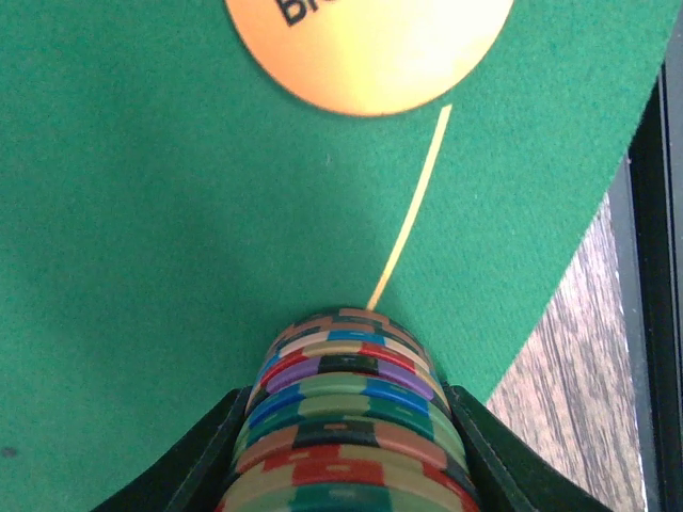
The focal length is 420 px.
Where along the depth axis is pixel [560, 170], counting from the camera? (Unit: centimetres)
8.1 cm
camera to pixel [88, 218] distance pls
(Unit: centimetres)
8.4 cm
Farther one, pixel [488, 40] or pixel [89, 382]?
Pixel [89, 382]
